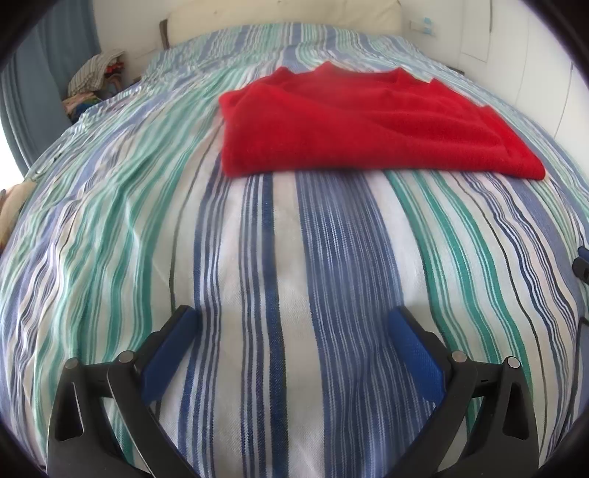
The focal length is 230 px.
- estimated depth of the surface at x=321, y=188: 132 mm
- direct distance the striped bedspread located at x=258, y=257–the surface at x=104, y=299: 92 mm
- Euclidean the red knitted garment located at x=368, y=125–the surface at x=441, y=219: 87 mm
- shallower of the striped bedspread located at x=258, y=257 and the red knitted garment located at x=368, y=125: the striped bedspread
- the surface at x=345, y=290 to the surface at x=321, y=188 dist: 65 mm
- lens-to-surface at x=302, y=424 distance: 61 mm
